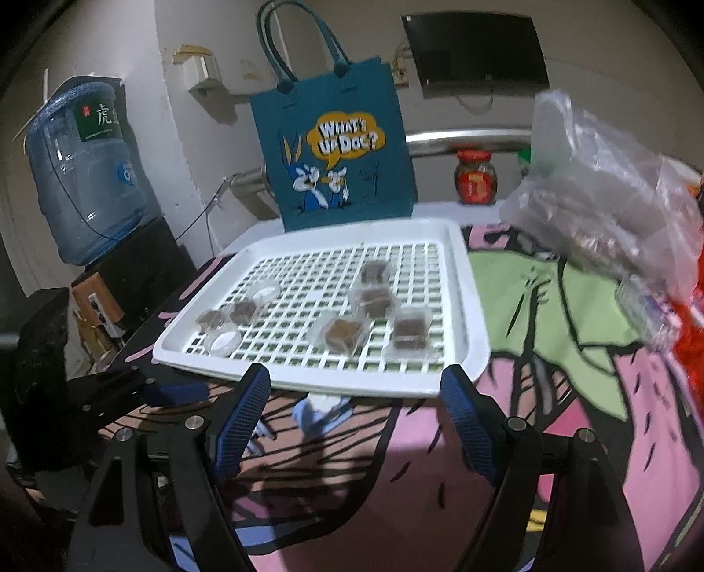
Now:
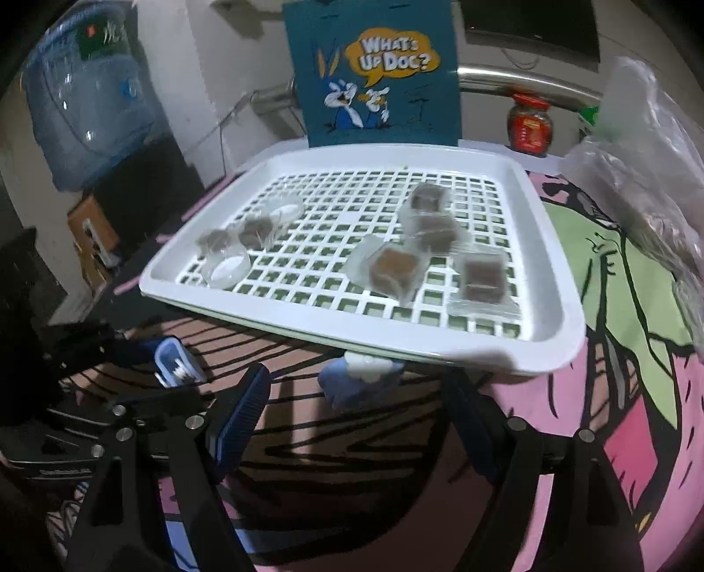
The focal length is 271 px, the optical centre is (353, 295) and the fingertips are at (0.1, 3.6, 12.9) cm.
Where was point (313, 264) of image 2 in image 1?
[288, 335]
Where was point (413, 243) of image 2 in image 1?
[358, 312]
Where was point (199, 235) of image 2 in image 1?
[199, 315]
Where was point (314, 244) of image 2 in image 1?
[289, 319]
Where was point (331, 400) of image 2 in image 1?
[302, 430]
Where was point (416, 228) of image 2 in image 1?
[360, 300]
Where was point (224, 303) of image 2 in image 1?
[222, 366]
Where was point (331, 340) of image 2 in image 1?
[296, 386]
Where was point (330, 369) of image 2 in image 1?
[298, 406]
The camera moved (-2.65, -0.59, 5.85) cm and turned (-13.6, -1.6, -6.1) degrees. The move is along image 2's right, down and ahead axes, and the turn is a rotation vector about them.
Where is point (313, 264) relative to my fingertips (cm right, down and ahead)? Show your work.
In image 1: (288, 335)
Lens distortion: too large to triangulate
Depth ~ 19.1 cm
Right of the camera = (x - centre x) * depth / focal length = (313 - 353) * 19.1 / 271 = -2.8 cm
Down from the camera = (y - centre y) * depth / focal length = (264 - 295) * 19.1 / 271 = -2.2 cm
Offset = (right, down, depth) - fingertips = (-2.8, -2.2, 19.1) - (0.1, 3.6, 12.9) = (-2.9, -5.8, 6.2) cm
Is that point where the fingertips would close? no
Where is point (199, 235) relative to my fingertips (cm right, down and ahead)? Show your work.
In image 1: (199, 315)
Lens distortion: too large to triangulate
Depth ~ 24.0 cm
Right of the camera ~ -15.7 cm
Down from the camera ~ -6.1 cm
Offset = (right, down, depth) - fingertips = (-15.7, -6.1, 24.0) - (0.1, 3.6, 12.9) = (-15.8, -9.7, 11.1) cm
Is that point where the fingertips would close? no
